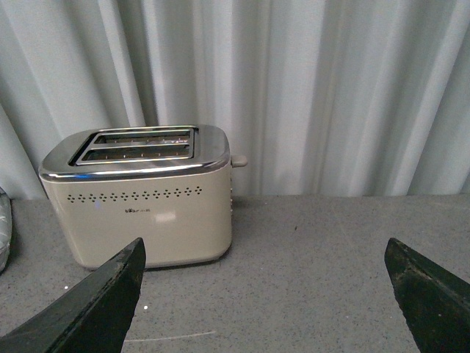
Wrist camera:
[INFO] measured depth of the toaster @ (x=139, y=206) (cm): 37.7
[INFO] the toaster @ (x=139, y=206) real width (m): 0.236
